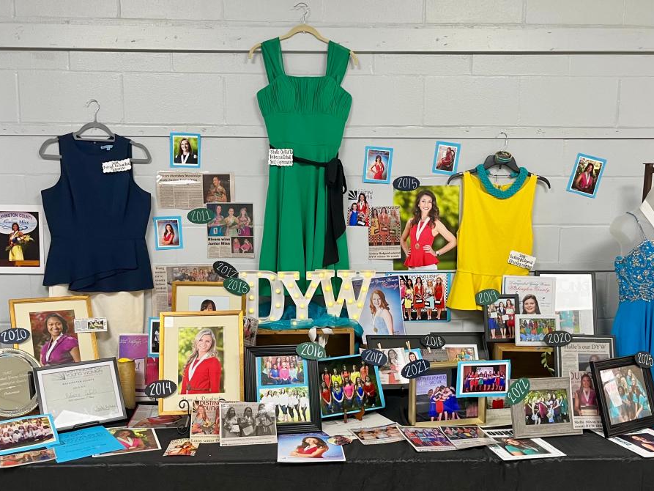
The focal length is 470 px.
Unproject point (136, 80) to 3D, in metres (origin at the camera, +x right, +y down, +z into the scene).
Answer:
(-0.79, -0.68, 1.96)

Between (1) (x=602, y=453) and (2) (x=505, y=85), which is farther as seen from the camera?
(2) (x=505, y=85)

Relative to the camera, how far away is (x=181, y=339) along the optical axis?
1.67 m

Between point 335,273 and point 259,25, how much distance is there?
42.3 inches

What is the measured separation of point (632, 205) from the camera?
2.09 meters

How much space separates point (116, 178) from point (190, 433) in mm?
1054

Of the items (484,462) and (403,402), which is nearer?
(484,462)

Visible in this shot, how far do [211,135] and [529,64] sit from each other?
1390 millimetres

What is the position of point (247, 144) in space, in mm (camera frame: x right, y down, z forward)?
(-336, -431, 2003)

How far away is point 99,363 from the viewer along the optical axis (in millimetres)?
1653

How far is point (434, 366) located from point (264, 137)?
45.3 inches

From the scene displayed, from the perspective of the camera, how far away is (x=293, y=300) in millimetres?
1908

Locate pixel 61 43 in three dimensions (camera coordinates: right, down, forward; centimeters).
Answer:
(-107, -81, 191)

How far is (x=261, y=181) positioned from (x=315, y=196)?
254 mm

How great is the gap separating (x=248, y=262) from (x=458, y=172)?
99cm

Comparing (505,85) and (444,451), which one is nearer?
(444,451)

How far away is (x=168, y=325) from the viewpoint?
1667 mm

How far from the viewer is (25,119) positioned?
1.94m

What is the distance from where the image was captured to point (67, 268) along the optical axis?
1.87 meters

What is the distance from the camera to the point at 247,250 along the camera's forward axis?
80.1 inches

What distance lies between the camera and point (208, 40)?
1931 millimetres
